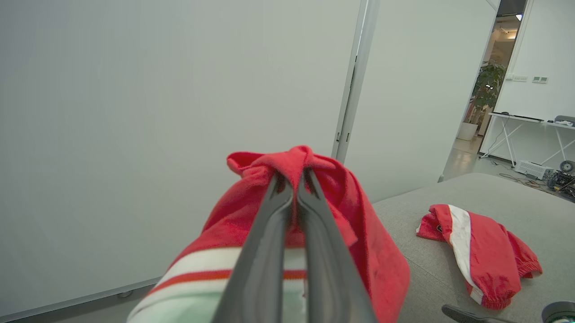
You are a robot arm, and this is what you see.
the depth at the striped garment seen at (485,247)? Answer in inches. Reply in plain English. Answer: The striped garment seen at (485,247) has a depth from the camera of 15.2 in.
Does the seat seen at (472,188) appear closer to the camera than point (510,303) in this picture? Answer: nope
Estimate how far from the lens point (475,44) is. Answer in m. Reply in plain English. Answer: The depth of point (475,44) is 1.115 m.
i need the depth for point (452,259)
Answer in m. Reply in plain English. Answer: Point (452,259) sits 0.425 m from the camera.
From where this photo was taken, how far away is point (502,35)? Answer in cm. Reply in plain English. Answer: Seen from the camera, point (502,35) lies at a depth of 348.9 cm.
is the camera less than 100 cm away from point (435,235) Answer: yep
